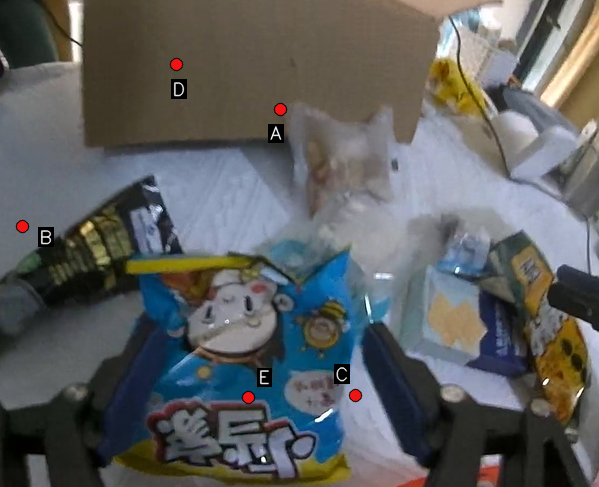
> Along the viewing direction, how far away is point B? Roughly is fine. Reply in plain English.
Point B sits about 151 mm away.
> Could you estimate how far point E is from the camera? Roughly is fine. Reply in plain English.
Roughly 108 mm from the viewpoint.
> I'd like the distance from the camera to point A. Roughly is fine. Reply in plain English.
I'd estimate 205 mm.
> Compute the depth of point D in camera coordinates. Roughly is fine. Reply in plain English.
Looks like 156 mm.
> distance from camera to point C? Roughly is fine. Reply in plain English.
163 mm or so.
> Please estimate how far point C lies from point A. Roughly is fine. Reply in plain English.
~180 mm
